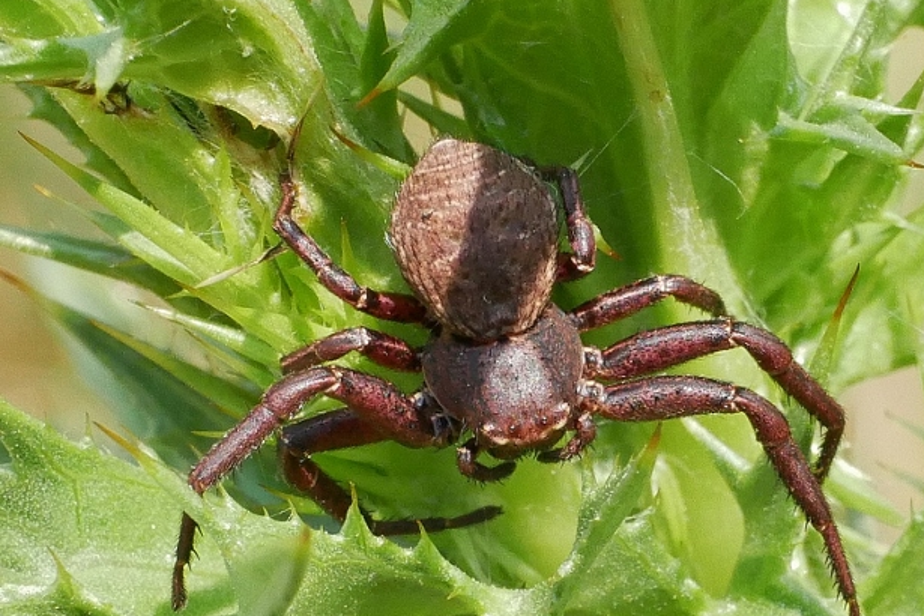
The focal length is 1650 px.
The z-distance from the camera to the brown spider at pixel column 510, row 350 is 4.1 cm.
